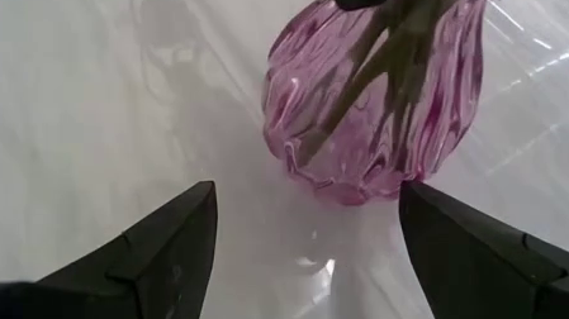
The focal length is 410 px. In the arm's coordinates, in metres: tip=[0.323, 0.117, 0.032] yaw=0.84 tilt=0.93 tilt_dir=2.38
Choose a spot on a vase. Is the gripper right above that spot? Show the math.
Vase: at (371, 85)
Where the gripper would land: (297, 246)
Offset right in the picture ≈ 0.014 m
Offset up in the picture ≈ 0.022 m
Picture right, in the arm's axes = (cos(yaw), sin(yaw)) = (cos(0.84), sin(0.84)) = (0.667, 0.745)
Picture up, in the arm's axes = (-sin(yaw), cos(yaw)) = (-0.745, 0.667)
Move = offset right · picture right + offset up · picture up = 0.014 · (0.667, 0.745) + 0.022 · (-0.745, 0.667) = (-0.007, 0.025) m
Target = tip + move = (0.323, 0.117) + (-0.007, 0.025) = (0.316, 0.142) m
Distance to move = √((-0.007)² + 0.025²) = 0.026 m
Lined up (within 0.02 m)? 0.026 ≥ 0.02, so no
